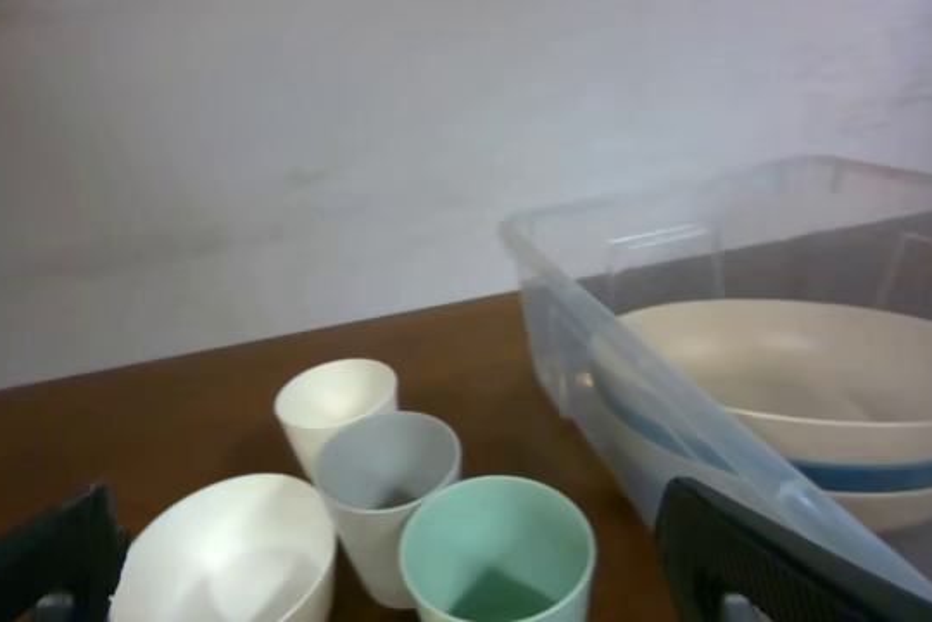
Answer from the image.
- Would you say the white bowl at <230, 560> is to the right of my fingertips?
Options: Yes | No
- No
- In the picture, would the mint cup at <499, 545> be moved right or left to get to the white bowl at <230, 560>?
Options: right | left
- left
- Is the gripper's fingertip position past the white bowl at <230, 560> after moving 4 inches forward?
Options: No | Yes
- No
